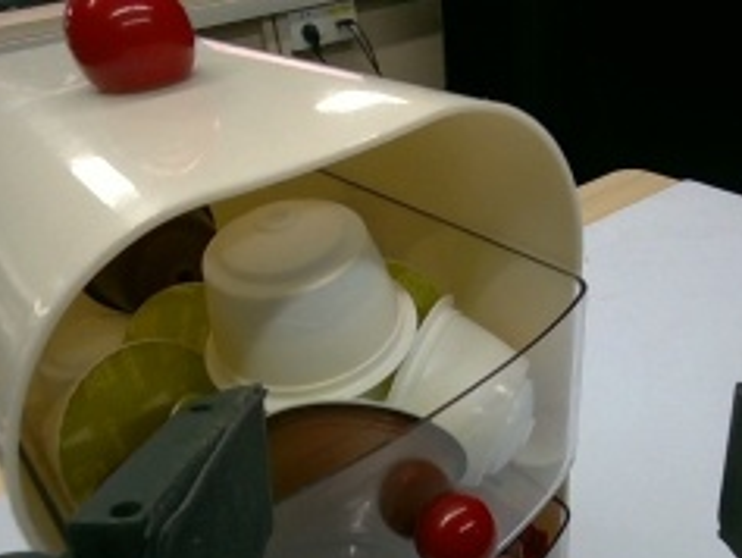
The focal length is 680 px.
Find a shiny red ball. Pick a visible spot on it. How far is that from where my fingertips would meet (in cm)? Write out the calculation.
Where the fingertips would meet: at (502, 421), depth ≈ 11.4 cm
Shiny red ball: at (129, 39), depth ≈ 13.9 cm
Forward = object depth - fingertip depth = 13.9 - 11.4 = 2.5 cm
Right of the fingertips ≈ -7.4 cm
Down from the fingertips ≈ -7.7 cm
Straight-line distance = sqrt(forward^2 + right^2 + down^2) = sqrt(2.5^2 + (-7.4)^2 + (-7.7)^2) = 11.0 cm
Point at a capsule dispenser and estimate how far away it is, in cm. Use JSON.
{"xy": [252, 315], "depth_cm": 14.5}
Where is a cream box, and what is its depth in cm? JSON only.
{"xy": [173, 173], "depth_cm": 10.9}
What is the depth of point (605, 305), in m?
0.452
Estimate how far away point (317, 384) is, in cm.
15.2
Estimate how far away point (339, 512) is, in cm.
13.5
